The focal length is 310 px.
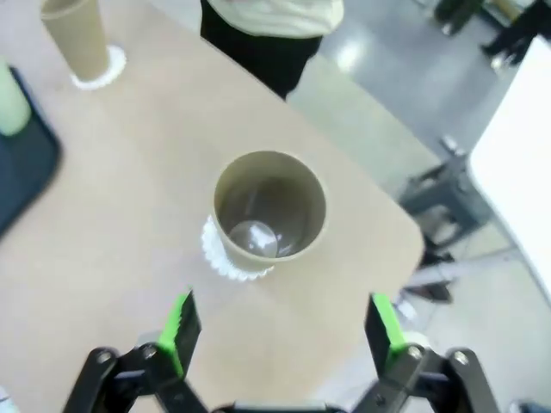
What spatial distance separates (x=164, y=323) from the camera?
31.9cm

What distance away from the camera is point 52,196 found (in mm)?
336

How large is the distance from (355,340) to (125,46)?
571mm

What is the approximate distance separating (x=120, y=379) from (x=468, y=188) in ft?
4.010

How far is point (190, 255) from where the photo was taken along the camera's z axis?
0.347 m

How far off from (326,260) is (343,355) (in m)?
0.120

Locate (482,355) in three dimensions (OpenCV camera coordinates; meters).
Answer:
(1.046, 0.722, 1.216)

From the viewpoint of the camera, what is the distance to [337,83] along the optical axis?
5.342 ft

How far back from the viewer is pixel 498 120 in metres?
0.543

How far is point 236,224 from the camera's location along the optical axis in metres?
0.358

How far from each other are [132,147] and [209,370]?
0.968 ft

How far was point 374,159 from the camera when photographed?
1509 millimetres

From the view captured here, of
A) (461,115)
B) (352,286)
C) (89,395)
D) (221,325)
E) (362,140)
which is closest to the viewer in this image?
(89,395)

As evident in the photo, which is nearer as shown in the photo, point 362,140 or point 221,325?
point 221,325

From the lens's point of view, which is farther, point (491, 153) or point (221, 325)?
point (491, 153)

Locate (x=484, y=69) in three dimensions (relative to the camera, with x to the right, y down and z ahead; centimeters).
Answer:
(177.2, -124.2, 202.3)

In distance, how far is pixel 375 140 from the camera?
5.075 feet

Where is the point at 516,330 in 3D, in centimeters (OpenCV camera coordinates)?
(135.0, 65.9, 128.7)

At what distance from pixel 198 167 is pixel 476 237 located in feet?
5.185

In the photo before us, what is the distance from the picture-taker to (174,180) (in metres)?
0.370

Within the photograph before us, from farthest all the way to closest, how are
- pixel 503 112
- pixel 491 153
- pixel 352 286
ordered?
1. pixel 503 112
2. pixel 491 153
3. pixel 352 286

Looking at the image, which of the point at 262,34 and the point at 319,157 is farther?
the point at 262,34

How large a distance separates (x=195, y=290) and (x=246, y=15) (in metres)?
0.538
